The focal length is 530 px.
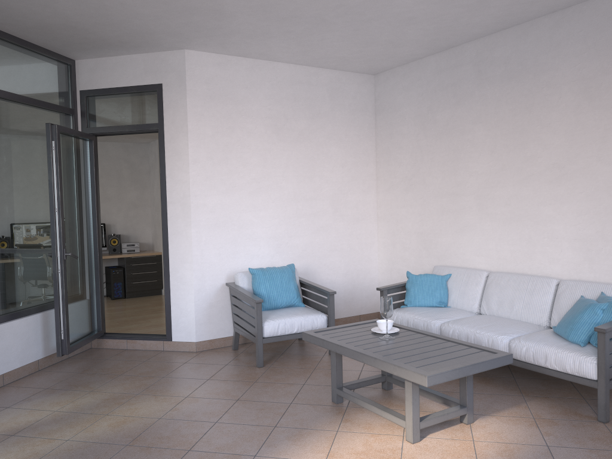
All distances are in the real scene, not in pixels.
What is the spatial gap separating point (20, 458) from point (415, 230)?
4.14 m

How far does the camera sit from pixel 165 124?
16.7 ft

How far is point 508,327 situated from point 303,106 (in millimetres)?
3088

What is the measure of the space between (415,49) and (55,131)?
3.44m

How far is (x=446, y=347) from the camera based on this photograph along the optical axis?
11.1 ft

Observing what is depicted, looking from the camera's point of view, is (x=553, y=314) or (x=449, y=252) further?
(x=449, y=252)

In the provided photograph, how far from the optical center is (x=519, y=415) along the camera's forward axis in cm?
343

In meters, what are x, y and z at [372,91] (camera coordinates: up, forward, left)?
(1.62, 6.21, -0.78)

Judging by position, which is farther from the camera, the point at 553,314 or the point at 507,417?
the point at 553,314

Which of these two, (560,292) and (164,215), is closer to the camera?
(560,292)

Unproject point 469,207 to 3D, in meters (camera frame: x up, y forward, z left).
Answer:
(0.22, 5.11, -1.58)

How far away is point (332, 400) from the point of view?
3744 mm

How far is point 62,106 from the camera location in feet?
16.7

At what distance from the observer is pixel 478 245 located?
5046mm

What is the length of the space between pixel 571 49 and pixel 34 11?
413 centimetres

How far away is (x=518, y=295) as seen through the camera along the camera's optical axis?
4.38 meters

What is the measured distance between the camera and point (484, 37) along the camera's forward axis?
16.0 feet

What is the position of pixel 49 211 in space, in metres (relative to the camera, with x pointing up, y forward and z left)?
(0.15, 4.56, 2.20)

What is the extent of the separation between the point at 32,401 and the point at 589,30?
5.04m

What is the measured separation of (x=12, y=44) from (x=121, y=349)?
9.72 feet

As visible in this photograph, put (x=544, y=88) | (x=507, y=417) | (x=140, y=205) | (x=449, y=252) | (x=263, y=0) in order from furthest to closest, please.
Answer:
(x=140, y=205) > (x=449, y=252) > (x=544, y=88) > (x=263, y=0) > (x=507, y=417)

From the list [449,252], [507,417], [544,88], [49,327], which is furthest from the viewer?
[449,252]

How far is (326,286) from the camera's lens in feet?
19.5
